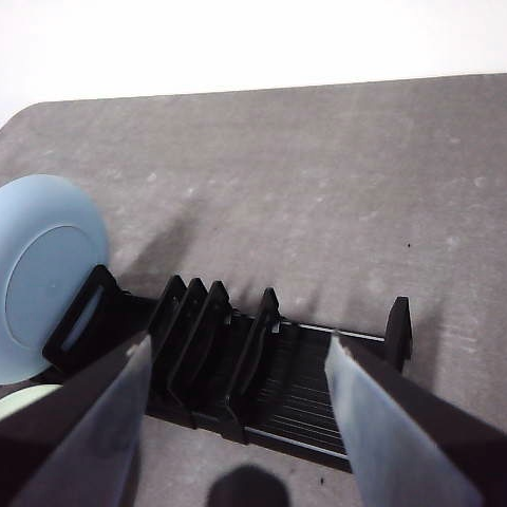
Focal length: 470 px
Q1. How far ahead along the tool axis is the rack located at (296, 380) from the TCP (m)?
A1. 0.243 metres from the fingertips.

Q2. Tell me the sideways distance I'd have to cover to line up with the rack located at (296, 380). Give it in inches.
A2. Approximately 1.9 inches right.

